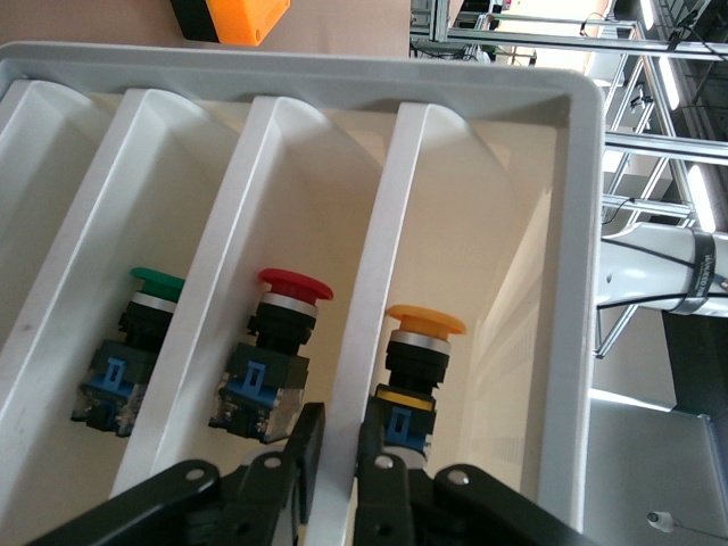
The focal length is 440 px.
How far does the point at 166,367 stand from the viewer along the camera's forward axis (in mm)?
159

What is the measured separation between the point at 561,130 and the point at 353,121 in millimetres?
90

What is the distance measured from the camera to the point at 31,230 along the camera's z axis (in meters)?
0.228

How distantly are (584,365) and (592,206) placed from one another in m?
0.056

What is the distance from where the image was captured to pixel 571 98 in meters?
0.166

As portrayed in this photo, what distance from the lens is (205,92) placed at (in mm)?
208

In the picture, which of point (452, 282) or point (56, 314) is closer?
point (56, 314)

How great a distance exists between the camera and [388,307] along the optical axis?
0.203 metres

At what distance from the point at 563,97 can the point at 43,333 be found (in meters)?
0.225

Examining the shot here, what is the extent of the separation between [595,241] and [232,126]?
0.584 ft

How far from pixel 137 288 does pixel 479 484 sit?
0.639 ft

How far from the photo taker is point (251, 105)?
7.58 inches

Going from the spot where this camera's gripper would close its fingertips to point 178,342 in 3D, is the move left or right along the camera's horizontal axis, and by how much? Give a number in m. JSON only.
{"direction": "left", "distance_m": 0.059}

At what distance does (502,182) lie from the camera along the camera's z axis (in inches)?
8.46

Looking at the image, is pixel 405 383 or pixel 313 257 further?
pixel 313 257

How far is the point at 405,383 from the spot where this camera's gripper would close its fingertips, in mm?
44

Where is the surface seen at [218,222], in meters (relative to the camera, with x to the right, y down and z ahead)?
(-0.059, -0.022, 0.176)

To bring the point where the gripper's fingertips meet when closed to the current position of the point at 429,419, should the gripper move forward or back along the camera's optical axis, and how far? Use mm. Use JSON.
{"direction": "forward", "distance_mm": 23}

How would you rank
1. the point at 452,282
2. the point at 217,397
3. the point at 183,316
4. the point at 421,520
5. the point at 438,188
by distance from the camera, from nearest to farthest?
the point at 421,520 → the point at 183,316 → the point at 217,397 → the point at 438,188 → the point at 452,282

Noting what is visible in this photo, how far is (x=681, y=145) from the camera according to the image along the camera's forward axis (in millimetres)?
1081

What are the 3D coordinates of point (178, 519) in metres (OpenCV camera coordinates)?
(-0.044, 0.056, 0.102)

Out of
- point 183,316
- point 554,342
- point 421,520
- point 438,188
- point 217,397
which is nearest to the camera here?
point 421,520

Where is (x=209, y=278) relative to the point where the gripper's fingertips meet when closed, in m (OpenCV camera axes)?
(-0.050, -0.062, 0.005)

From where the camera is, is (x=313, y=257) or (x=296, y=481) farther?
(x=313, y=257)

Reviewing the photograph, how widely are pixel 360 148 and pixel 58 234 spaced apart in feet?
0.453

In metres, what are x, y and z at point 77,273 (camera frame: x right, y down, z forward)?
(-0.124, -0.002, 0.188)

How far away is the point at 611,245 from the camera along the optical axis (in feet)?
1.772
